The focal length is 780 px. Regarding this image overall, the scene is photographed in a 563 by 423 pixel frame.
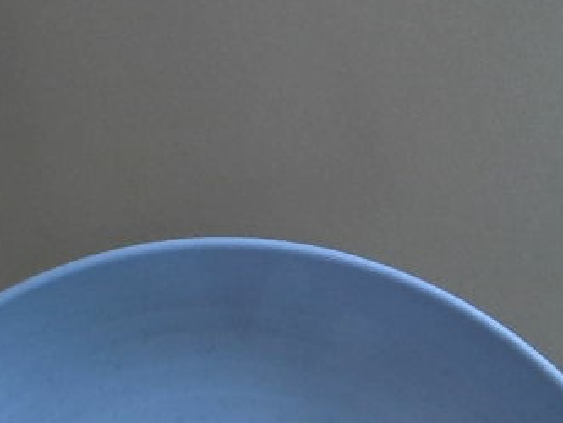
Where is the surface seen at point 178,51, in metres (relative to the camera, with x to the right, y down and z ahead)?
(-0.030, -0.046, 0.231)

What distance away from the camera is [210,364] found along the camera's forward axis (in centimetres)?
20.5

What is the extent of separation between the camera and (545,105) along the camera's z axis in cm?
23.6

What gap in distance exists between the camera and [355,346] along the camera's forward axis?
202 mm

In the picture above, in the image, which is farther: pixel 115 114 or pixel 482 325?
pixel 115 114

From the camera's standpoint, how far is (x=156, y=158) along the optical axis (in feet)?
0.736

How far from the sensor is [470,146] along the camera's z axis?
0.232m

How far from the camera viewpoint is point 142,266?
18.7cm

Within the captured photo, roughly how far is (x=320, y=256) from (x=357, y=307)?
18 millimetres

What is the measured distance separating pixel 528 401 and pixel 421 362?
0.088ft

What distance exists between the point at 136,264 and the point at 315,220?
0.059 m

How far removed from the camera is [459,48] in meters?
0.237

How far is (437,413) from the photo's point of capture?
0.669 ft

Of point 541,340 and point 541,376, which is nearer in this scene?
point 541,376

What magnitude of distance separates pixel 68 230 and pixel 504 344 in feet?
0.394

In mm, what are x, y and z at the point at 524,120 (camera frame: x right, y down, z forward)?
(69, -26, 235)

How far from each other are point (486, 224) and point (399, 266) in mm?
27

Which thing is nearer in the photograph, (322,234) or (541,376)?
(541,376)

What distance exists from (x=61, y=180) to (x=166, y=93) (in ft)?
0.129

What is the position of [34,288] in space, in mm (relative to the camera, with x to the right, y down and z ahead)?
(-59, 18, 182)

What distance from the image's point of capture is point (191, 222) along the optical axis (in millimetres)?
221
